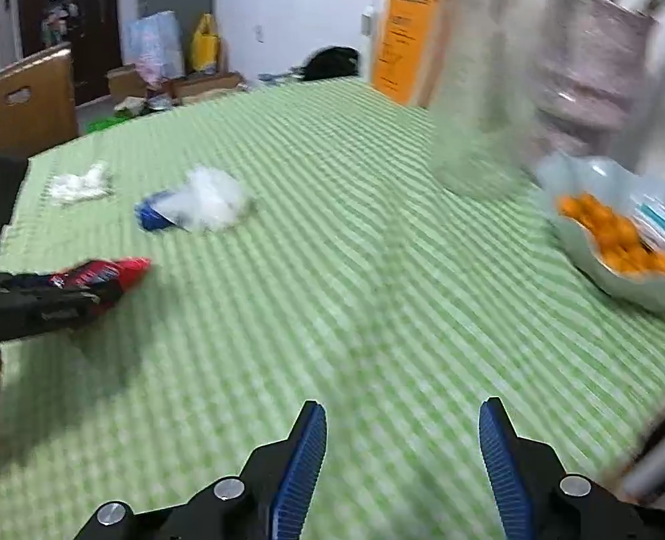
What's the z-distance of the spot at pixel (610, 287) from the camera (cm)? Answer in JSON.
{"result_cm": 26.9}
What distance is the spot at pixel (629, 176) from the camera at (cm)? Answer in JSON.
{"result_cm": 36.0}
Does the camera see the spot at pixel (459, 196) from a shorter distance than the spot at pixel (158, 367)? Answer in JSON.
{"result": false}
